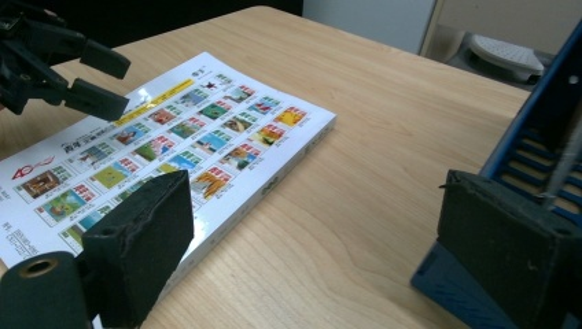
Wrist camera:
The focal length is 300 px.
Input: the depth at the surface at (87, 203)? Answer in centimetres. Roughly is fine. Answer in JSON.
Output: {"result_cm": 21}
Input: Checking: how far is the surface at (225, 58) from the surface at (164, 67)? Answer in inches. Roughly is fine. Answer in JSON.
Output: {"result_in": 3}
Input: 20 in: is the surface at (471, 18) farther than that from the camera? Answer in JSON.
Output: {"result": true}
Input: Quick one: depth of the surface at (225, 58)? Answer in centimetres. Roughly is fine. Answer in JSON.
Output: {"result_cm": 42}
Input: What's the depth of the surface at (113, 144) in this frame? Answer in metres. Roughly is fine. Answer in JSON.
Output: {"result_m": 0.26}
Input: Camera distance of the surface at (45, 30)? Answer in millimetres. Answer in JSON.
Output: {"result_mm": 247}
